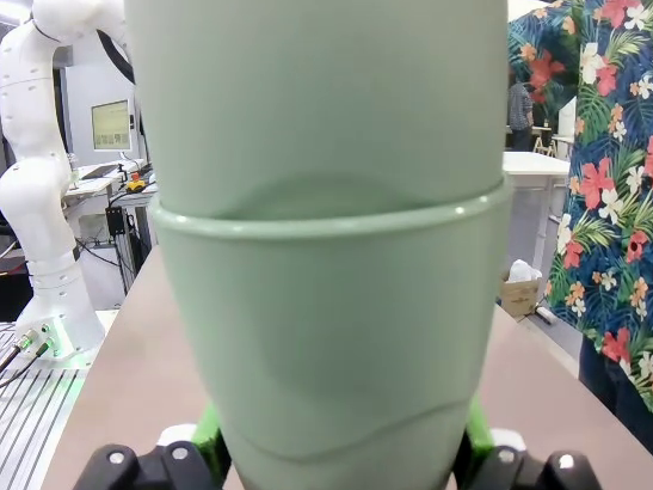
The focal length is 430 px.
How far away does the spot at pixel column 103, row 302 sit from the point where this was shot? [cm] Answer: about 230.9 cm
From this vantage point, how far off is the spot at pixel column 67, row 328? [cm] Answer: about 72.2 cm
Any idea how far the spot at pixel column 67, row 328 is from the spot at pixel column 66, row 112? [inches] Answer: about 217.2 in
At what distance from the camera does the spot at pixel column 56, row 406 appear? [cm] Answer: about 60.0 cm
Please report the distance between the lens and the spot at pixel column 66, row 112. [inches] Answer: about 192.2 in
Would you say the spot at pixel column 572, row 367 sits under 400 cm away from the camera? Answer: yes
